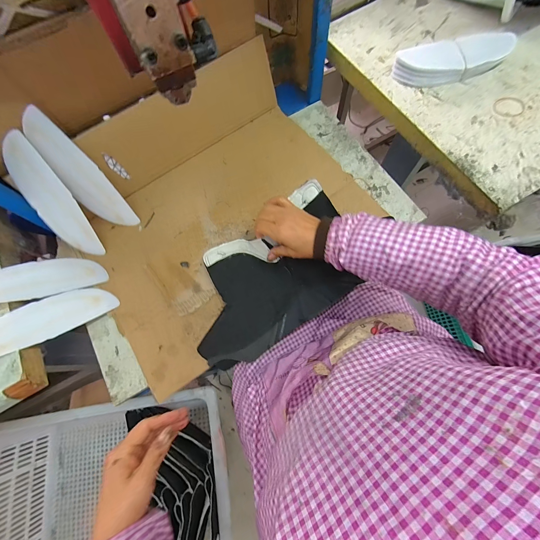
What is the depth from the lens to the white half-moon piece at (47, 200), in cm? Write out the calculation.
Opposite edges: (4, 137), (101, 255)
Real span parallel to the image plane ≈ 27.2 cm
Span in pixels = √((101 − 4)² + (255 − 137)²) = 153 px
Focal length ≈ 250 px
Distance from the camera = focal length × real span / span in pixels = 250 × 27.2 / 153 = 44.4 cm
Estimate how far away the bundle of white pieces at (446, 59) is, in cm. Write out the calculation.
Opposite edges: (391, 73), (514, 47)
Real span parallel to the image plane ≈ 24.4 cm
Span in pixels = √((514 − 391)² + (73 − 47)²) = 126 px
Distance from the camera = focal length × real span / span in pixels = 250 × 24.4 / 126 = 48.4 cm
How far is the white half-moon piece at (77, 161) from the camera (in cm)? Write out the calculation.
Opposite edges: (26, 107), (124, 226)
Real span parallel to the image plane ≈ 27.8 cm
Span in pixels = √((124 − 26)² + (226 − 107)²) = 154 px
Distance from the camera = focal length × real span / span in pixels = 250 × 27.8 / 154 = 45.1 cm
